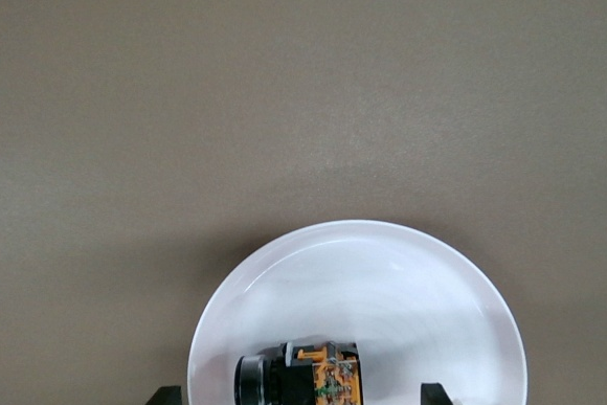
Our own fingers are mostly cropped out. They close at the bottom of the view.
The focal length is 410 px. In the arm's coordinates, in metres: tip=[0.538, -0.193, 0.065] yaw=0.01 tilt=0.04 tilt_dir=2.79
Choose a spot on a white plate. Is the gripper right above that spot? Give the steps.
White plate: pixel (378, 285)
Going straight down, the gripper lands at: (312, 337)
Gap right in the image ≈ 0.037 m
Gap up in the image ≈ 0.030 m
Image right, in the arm's axes = (cos(yaw), sin(yaw)) = (cos(0.01), sin(0.01)) = (1.000, 0.010)
Image up, in the arm's axes = (-sin(yaw), cos(yaw)) = (-0.010, 1.000)
Move = gap right × image right + gap up × image up = 0.037 × (1.000, 0.010) + 0.030 × (-0.010, 1.000) = (0.037, 0.030) m
Goal = tip + move = (0.538, -0.193) + (0.037, 0.030) = (0.575, -0.163) m
Distance to move = √(0.037² + 0.030²) = 0.048 m
Lined up (within 0.02 m)? 0.048 ≥ 0.02, so no
